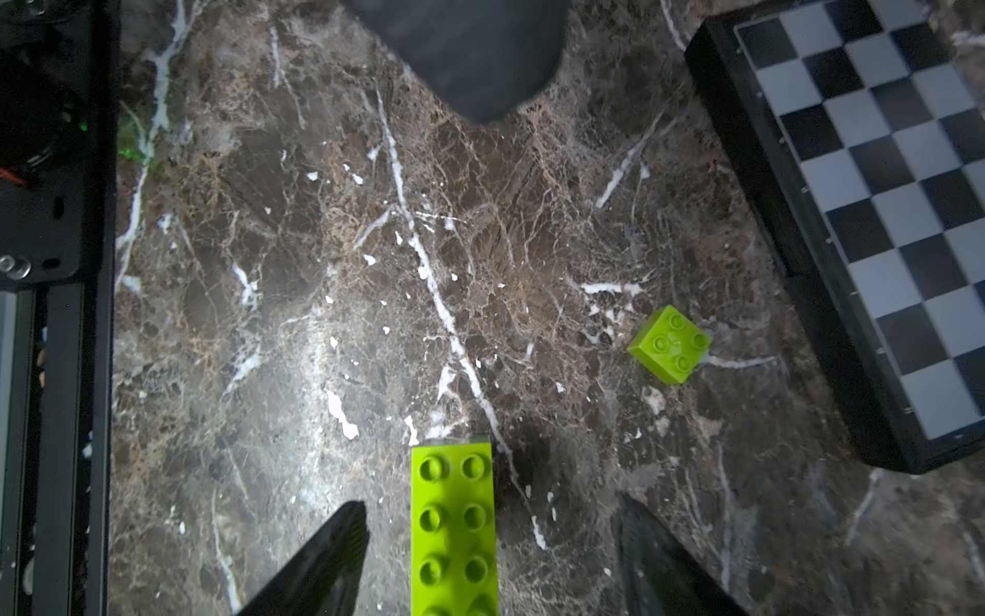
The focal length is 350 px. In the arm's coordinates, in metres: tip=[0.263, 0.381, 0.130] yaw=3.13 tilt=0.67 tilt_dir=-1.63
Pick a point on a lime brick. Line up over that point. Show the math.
Lime brick: pixel (453, 512)
Going straight down, the gripper lands at: (486, 482)
Error right in the image ≈ -0.012 m
Error up in the image ≈ -0.010 m
Image right, in the arm's axes = (cos(yaw), sin(yaw)) = (cos(3.13), sin(3.13)) = (-1.000, 0.012)
Image up, in the arm's axes = (-sin(yaw), cos(yaw)) = (-0.012, -1.000)
Move = error right × image right + error up × image up = -0.012 × (-1.000, 0.012) + (-0.010) × (-0.012, -1.000) = (0.012, 0.010) m
Target = tip + move = (0.263, 0.381) + (0.012, 0.010) = (0.275, 0.391) m
Distance to move = √(0.012² + 0.010²) = 0.016 m
Lined up before the move (within 0.02 m)? 0.016 < 0.02, so yes
